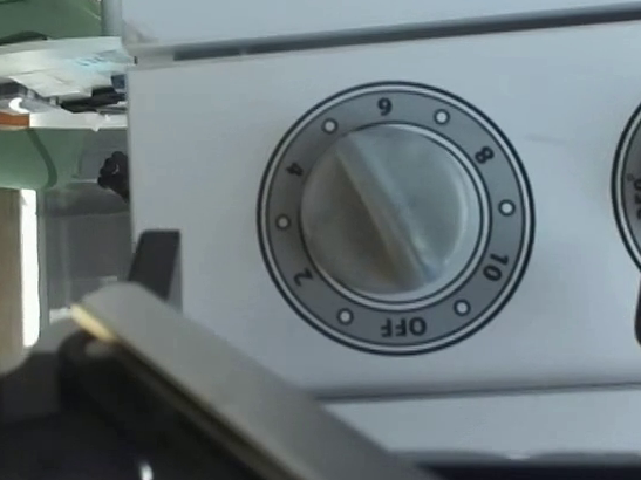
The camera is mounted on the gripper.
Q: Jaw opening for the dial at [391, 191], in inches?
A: About 2.3 in
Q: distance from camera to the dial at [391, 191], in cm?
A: About 17.9 cm
